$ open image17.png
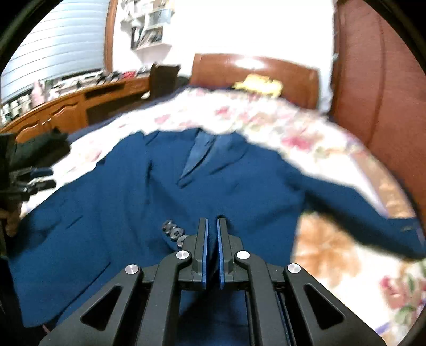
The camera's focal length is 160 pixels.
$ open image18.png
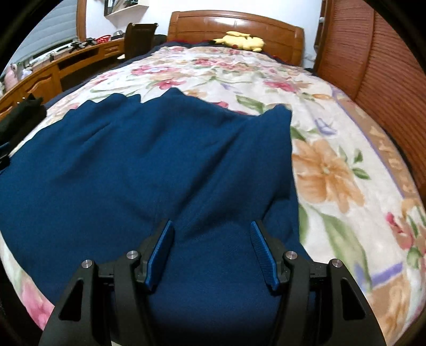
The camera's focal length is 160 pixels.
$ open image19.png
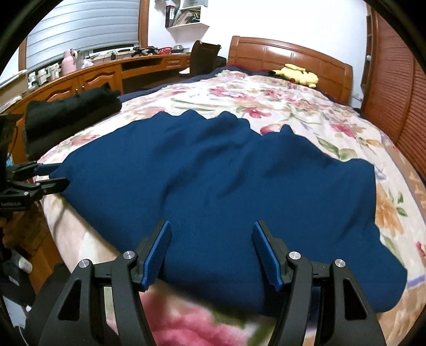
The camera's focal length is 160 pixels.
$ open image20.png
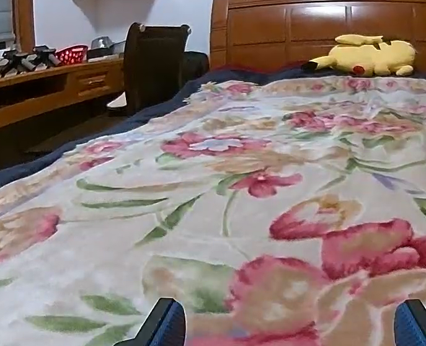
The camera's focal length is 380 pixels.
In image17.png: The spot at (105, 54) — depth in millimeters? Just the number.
1165
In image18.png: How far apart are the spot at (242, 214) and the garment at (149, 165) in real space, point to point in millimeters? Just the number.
96
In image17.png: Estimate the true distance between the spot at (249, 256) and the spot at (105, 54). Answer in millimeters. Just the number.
2100
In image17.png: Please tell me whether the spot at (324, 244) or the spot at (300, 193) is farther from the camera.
spot at (300, 193)
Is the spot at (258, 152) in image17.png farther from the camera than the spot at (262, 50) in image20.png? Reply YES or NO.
NO.
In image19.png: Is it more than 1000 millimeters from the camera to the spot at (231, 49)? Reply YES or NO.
YES.
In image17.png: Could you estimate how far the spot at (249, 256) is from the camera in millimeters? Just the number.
77
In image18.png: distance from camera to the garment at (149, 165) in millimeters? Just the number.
155
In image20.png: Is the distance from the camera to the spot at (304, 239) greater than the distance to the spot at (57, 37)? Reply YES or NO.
NO.
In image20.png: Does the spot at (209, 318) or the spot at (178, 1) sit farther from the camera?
spot at (178, 1)
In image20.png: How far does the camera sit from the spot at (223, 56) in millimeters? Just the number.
1764
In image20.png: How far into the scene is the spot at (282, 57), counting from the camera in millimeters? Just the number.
1683
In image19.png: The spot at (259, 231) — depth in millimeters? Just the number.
102
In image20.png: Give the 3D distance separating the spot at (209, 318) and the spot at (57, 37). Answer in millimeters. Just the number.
2198
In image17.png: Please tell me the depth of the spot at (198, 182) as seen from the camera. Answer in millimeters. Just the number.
287
